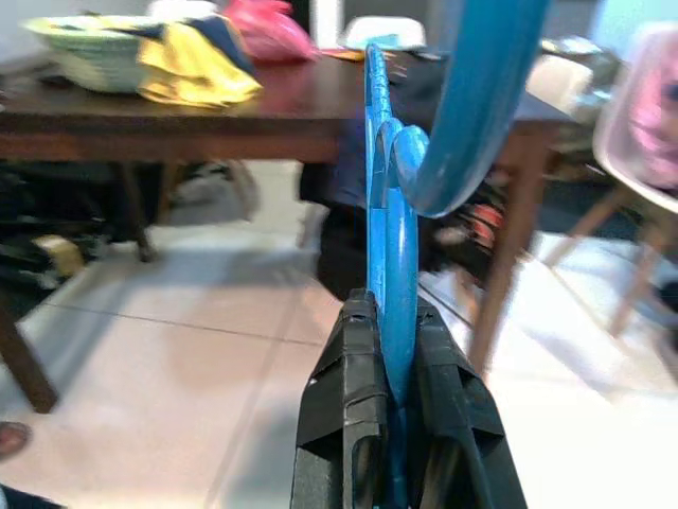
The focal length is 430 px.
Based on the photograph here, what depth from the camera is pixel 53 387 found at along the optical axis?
0.917 metres

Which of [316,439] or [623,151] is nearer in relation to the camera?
[316,439]

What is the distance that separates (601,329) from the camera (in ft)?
3.574

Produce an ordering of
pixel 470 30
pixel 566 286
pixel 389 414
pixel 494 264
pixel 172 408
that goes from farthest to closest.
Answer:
pixel 566 286, pixel 172 408, pixel 494 264, pixel 389 414, pixel 470 30

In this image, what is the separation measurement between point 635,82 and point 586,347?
0.648 m

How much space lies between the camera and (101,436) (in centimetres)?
87.1

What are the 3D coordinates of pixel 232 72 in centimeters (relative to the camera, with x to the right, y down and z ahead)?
(-15.4, -25.3, 62.0)

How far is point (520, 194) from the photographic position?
2.057 ft

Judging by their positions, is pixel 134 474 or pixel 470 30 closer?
pixel 470 30

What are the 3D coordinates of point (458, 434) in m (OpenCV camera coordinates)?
(0.017, 0.026, 0.060)

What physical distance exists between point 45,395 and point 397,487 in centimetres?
106.9

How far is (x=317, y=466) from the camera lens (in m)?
0.060

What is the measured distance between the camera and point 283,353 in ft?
3.374

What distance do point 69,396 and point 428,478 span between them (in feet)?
3.646

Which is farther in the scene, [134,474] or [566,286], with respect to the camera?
[566,286]

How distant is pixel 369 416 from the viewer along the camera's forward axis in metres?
0.062

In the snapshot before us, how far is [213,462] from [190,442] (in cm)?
6.7

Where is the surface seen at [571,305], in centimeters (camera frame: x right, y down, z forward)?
(62.8, 15.6, 115.7)

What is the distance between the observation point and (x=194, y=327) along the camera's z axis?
1105 mm

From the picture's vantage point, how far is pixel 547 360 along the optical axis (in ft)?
3.310

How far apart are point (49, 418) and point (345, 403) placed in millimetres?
1092

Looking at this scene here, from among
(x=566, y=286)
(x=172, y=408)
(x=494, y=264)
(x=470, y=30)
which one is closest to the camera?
(x=470, y=30)

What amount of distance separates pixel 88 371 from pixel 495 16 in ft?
3.815
